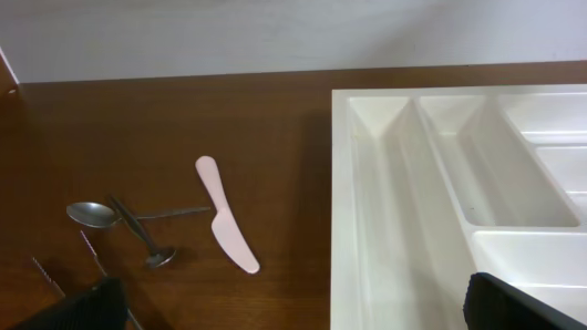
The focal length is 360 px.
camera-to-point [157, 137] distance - 462 millimetres
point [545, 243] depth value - 238 millimetres
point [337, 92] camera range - 430 millimetres
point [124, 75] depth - 634 millimetres
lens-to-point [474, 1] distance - 535 millimetres
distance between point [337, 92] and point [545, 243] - 265 millimetres
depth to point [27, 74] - 648 millimetres
